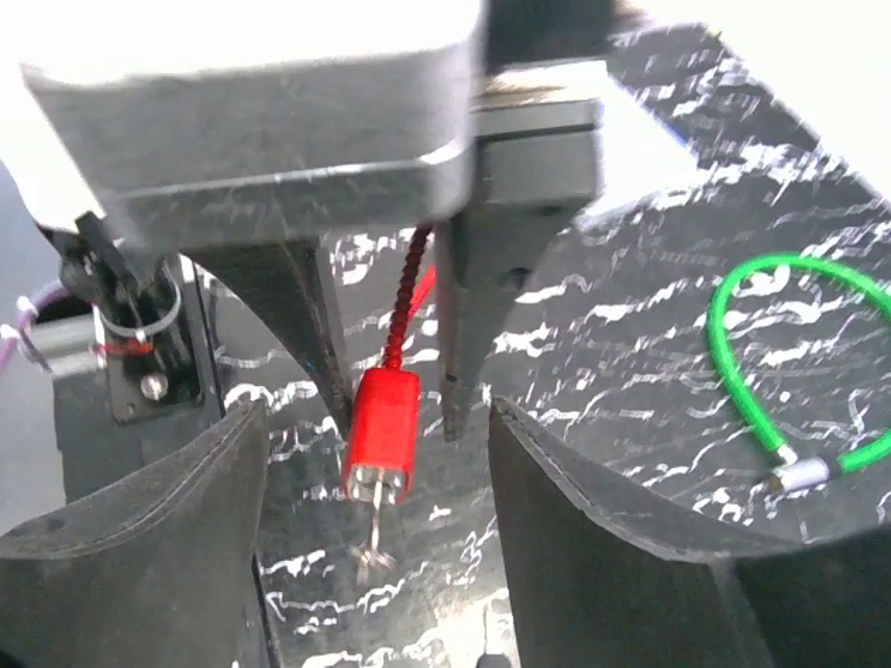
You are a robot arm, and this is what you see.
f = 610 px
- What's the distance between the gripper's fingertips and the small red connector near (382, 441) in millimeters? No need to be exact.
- ~22 millimetres
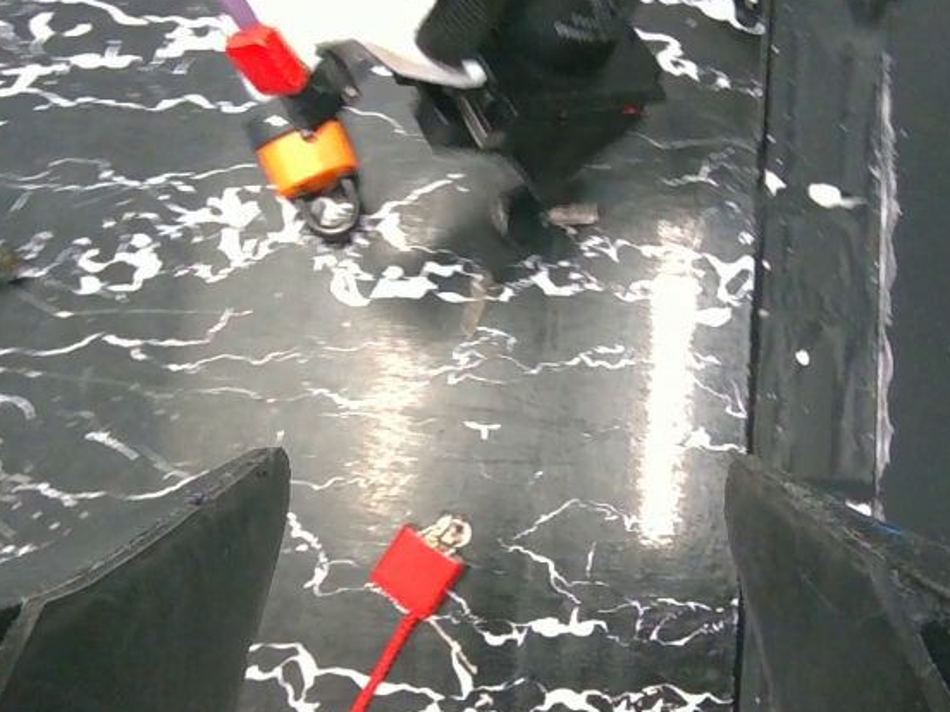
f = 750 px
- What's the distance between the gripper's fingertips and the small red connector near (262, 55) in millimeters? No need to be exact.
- ~156 millimetres
